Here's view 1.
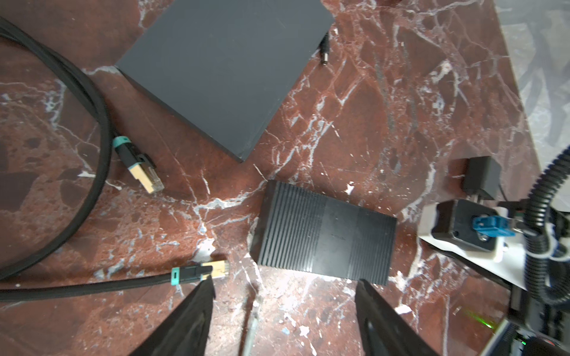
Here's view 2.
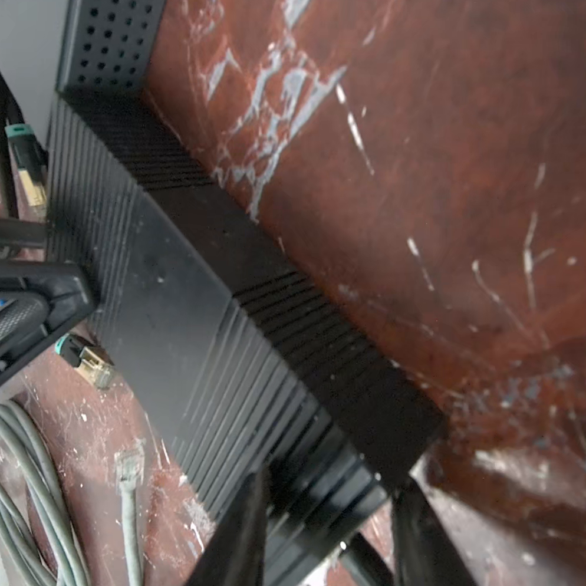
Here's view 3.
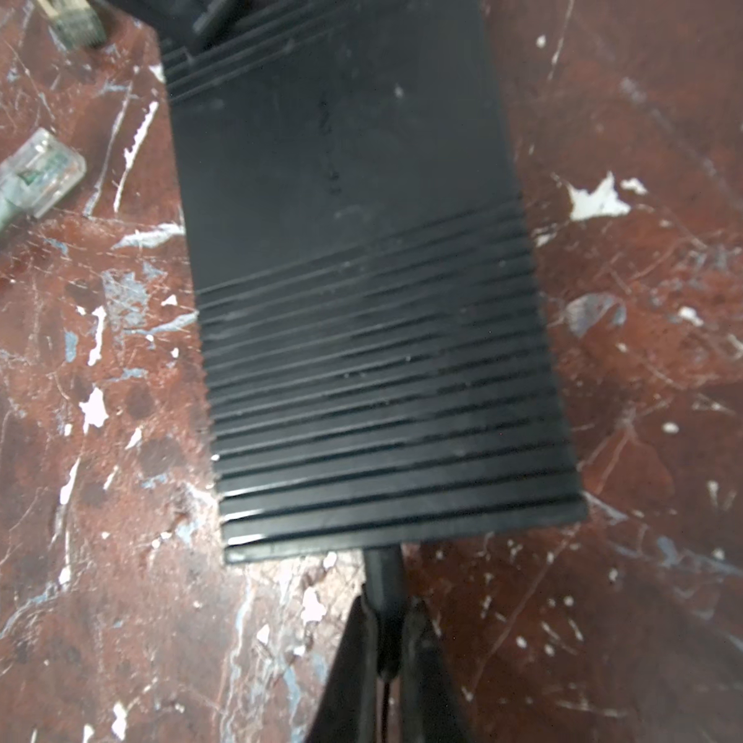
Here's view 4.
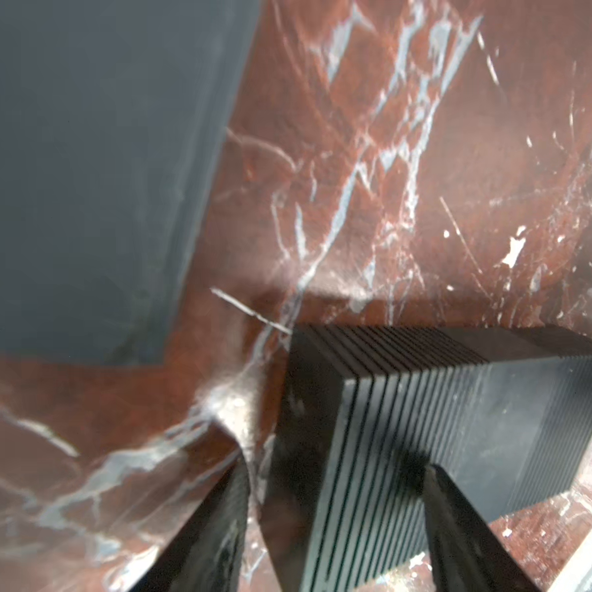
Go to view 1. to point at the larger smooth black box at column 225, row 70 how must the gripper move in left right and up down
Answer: Just 0.044 m to the left and 0.087 m up.
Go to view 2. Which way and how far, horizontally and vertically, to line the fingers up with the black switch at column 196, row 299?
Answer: Correction is 0.031 m to the left and 0.035 m up.
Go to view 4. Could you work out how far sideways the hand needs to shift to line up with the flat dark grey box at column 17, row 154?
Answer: 0.036 m to the left or so.
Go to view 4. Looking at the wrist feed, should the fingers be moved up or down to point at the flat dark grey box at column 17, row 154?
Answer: Looks like up.
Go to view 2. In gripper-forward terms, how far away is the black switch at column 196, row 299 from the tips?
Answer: Estimated 0.025 m.
